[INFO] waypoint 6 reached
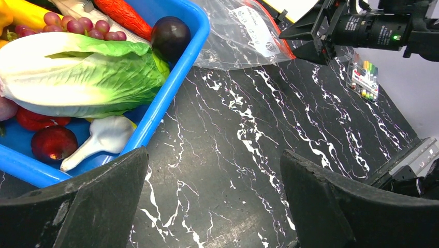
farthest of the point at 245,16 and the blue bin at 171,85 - the point at 245,16
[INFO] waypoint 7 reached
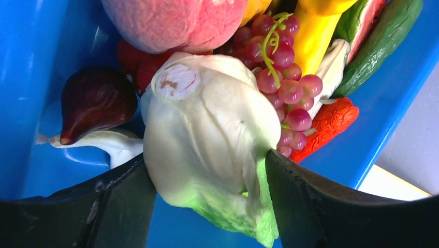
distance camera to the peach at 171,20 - 8.7 cm
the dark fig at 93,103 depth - 14.3 cm
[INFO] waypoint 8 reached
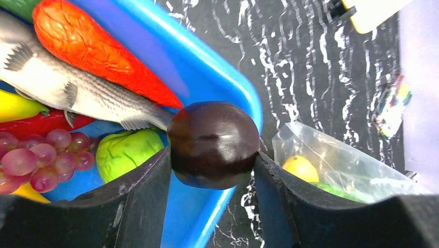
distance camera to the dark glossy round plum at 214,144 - 12.7 cm
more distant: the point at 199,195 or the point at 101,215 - the point at 199,195
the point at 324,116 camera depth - 43.2 cm
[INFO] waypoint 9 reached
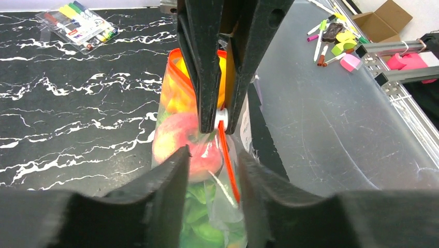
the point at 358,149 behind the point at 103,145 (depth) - 10.3 cm
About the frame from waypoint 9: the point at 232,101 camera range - 14.0 cm
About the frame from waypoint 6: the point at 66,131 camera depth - 29.0 cm
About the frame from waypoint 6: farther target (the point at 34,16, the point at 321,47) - the point at 321,47
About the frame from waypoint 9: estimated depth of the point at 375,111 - 57.3 cm
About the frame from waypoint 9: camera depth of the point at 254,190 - 8.3 cm
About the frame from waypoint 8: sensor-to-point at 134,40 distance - 16.9 cm
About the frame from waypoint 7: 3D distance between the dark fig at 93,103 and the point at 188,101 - 7.9 cm
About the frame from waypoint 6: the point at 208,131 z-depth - 40.7 cm
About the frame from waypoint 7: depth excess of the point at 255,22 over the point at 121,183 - 7.6 cm
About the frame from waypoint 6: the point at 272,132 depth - 45.8 cm
